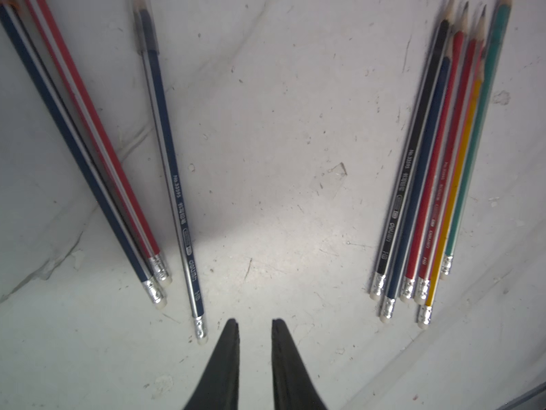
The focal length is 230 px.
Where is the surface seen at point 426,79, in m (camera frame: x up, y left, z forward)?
(0.073, -0.095, 0.147)

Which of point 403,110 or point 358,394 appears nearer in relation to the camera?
point 403,110

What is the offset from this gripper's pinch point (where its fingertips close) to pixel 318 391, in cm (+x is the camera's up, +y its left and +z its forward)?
(0.2, -1.8, -3.2)

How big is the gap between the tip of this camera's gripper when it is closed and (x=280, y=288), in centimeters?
5.9

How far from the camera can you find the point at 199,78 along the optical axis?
0.382 ft

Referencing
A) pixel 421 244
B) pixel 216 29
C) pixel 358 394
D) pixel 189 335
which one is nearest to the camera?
pixel 216 29

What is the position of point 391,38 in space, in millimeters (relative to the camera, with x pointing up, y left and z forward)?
(92, -70, 139)

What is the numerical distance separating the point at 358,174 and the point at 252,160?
69 mm

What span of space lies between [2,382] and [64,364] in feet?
0.105

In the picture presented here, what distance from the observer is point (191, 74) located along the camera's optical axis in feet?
0.378

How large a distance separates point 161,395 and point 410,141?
22.4 centimetres

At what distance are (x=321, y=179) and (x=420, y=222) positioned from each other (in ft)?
0.260

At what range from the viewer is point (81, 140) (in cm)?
10.7

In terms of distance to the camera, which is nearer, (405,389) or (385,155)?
(385,155)

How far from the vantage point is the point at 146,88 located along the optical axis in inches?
4.39

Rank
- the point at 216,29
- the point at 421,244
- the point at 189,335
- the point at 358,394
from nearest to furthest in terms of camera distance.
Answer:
the point at 216,29
the point at 189,335
the point at 421,244
the point at 358,394

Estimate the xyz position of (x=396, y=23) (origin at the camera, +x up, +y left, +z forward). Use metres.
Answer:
(0.099, -0.072, 0.138)

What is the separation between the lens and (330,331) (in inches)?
6.78

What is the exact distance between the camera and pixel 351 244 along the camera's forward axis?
16.1 cm

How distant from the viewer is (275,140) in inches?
5.26

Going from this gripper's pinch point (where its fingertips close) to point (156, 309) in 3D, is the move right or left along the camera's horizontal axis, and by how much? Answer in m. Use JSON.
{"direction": "left", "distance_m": 0.062}

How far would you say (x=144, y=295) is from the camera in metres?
0.132

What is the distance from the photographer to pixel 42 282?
11.7cm

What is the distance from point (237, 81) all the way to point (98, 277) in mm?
127

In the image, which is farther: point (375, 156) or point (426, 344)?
point (426, 344)

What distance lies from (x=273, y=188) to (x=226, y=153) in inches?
1.33

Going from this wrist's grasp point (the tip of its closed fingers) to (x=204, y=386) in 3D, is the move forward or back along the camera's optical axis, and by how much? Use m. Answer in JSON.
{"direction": "back", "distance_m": 0.033}
